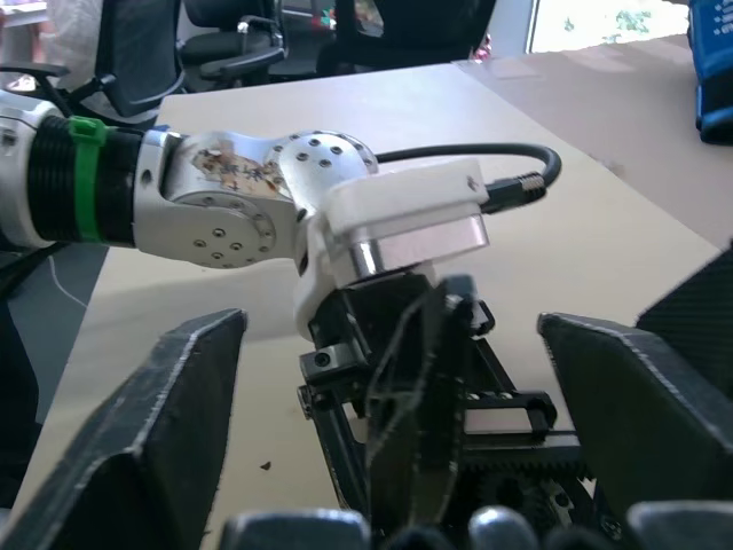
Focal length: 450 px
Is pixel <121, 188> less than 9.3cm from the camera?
no
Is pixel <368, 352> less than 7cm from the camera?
no
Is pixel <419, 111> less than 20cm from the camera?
no
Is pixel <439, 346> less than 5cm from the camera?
no
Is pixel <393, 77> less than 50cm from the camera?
no
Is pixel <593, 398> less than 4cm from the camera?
no
